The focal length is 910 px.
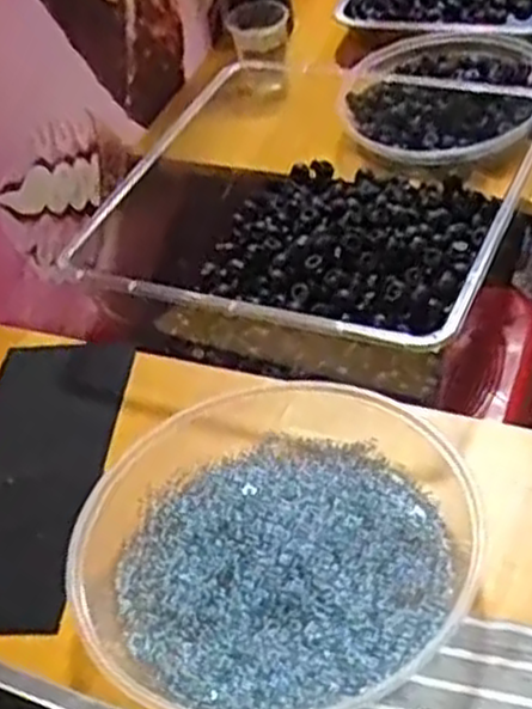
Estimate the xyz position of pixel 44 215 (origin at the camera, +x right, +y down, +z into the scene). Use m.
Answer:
(-0.197, -0.121, 0.866)

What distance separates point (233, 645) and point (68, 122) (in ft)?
1.842

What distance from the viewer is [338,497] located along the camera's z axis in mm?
534

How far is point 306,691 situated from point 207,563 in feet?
0.319

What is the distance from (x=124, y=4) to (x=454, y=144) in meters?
0.345

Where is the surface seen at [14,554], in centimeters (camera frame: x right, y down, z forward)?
(-15.5, 12.5, 57.4)

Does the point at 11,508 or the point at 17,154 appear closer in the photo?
the point at 11,508

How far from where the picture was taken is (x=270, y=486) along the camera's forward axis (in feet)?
1.807

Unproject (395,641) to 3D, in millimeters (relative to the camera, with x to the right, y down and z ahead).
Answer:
(68, 152, 469)

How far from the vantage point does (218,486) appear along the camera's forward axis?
1.846ft

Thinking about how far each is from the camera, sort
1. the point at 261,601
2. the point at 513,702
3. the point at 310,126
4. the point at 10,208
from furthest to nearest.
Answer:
the point at 310,126, the point at 10,208, the point at 261,601, the point at 513,702

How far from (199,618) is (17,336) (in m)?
0.323

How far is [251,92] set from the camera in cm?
102.2

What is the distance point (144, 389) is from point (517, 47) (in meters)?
0.537

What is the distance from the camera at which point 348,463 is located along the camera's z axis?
566 millimetres

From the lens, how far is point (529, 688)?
0.451m

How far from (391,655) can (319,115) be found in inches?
23.66

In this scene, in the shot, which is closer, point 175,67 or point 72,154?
point 72,154

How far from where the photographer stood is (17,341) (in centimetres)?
72.9

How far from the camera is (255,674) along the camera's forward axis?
0.467 m

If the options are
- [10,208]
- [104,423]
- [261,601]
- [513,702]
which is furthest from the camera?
[10,208]

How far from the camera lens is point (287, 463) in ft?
1.881
